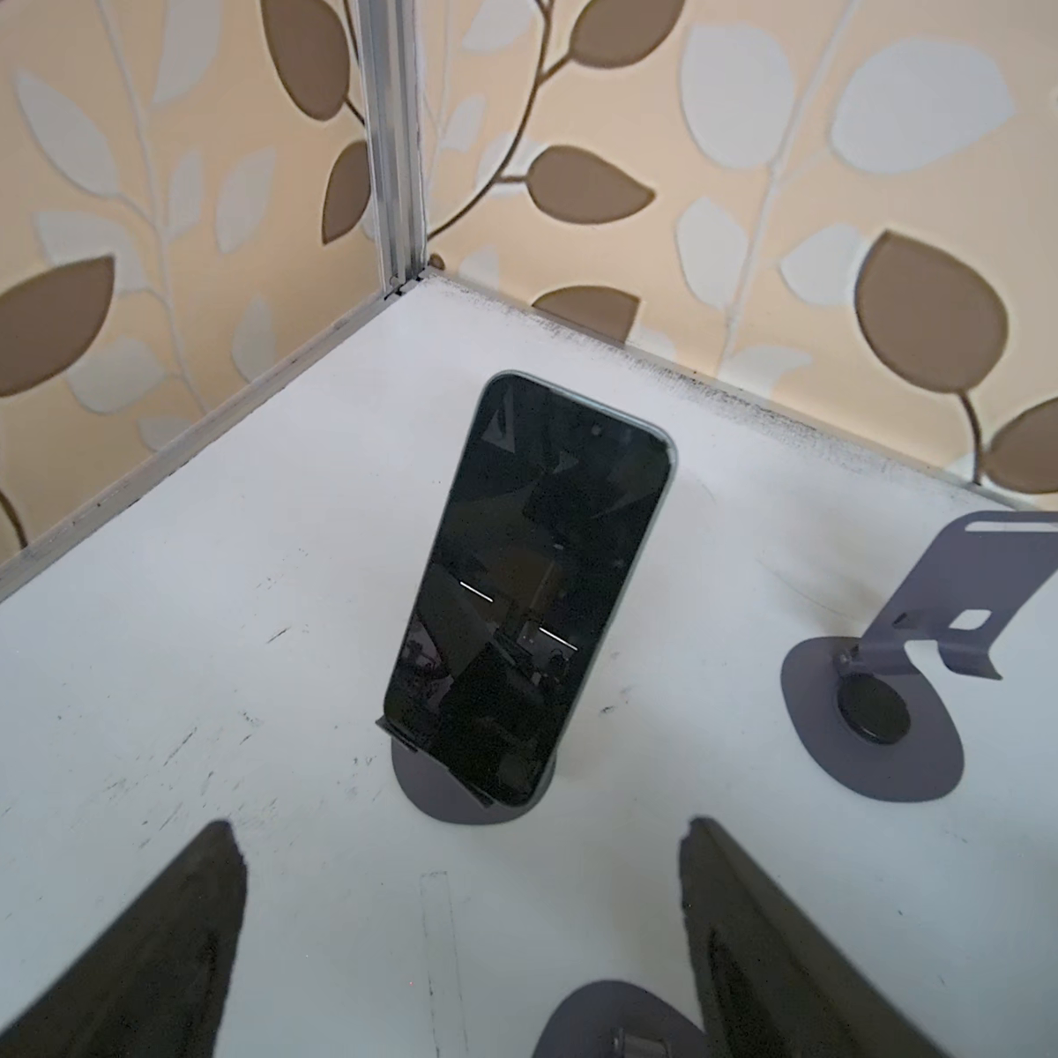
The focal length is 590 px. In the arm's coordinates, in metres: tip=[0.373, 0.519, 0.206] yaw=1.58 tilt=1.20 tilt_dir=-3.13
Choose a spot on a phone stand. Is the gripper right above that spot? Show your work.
Phone stand: at (424, 795)
Going straight down, the gripper lands at: (455, 991)
Error right in the image ≈ -0.014 m
Error up in the image ≈ 0.069 m
Image right, in the arm's axes = (cos(yaw), sin(yaw)) = (cos(1.58), sin(1.58)) = (-0.009, 1.000)
Image up, in the arm's axes = (-sin(yaw), cos(yaw)) = (-1.000, -0.009)
Move = error right × image right + error up × image up = -0.014 × (-0.009, 1.000) + 0.069 × (-1.000, -0.009) = (-0.069, -0.015) m
Target = tip + move = (0.373, 0.519) + (-0.069, -0.015) = (0.304, 0.504) m
Distance to move = √((-0.069)² + (-0.015)²) = 0.071 m
Lined up (within 0.02 m)? 0.071 ≥ 0.02, so no
